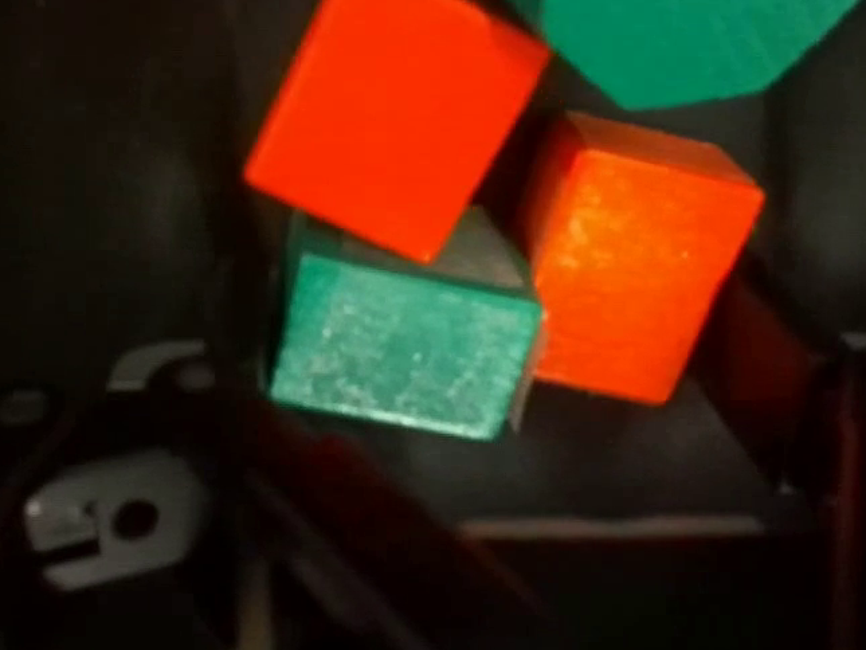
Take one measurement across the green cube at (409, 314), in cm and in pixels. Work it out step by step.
Actual size ≈ 3.2 cm
Edge pixels: (289, 298), (539, 332)
Size in the image = √((539 - 289)² + (332 - 298)²) = 252 px
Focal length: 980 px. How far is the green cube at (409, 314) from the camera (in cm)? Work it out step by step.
Distance from the camera = focal length × actual size / size in the image = 980 × 3.2 / 252 = 12.4 cm
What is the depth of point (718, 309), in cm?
15.1
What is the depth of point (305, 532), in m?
0.09
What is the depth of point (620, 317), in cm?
14.1
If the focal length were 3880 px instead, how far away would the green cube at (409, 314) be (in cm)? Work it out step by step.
Distance from the camera = focal length × actual size / size in the image = 3880 × 3.2 / 252 = 49.3 cm
